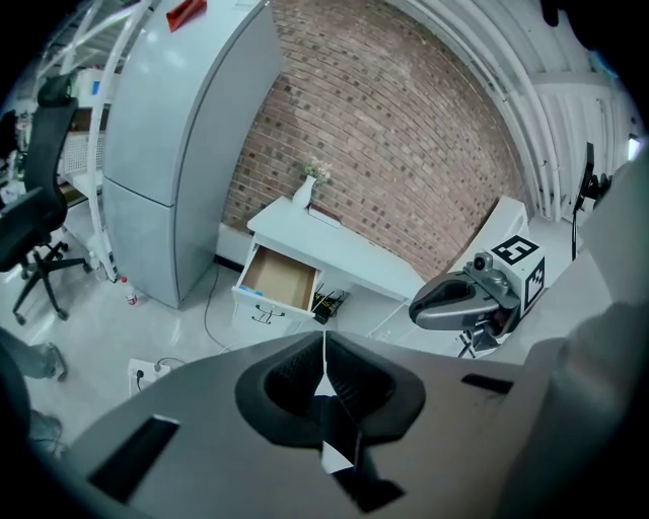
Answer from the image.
1. Check: the spot at 441,226 nearer than 3000 millimetres to camera? Return a boolean.
true
2. Give me the depth of the spot at 201,160.
497 millimetres
3. How far is the spot at 219,271 from where the picture was taken?
1175 millimetres
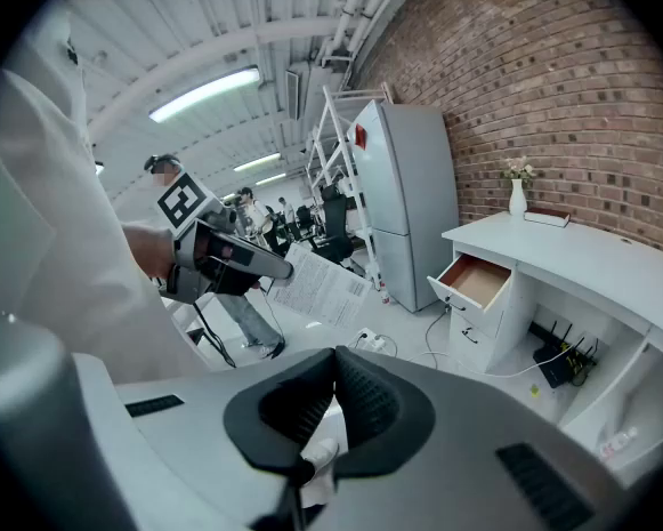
4. Check: the spot at 237,146 nearer than 2200 millimetres to camera? Return a boolean.
false
5. Give me the depth of the spot at 298,128.
3541 millimetres
6. How far is the spot at 391,351 from where the picture was taken?
1156 millimetres
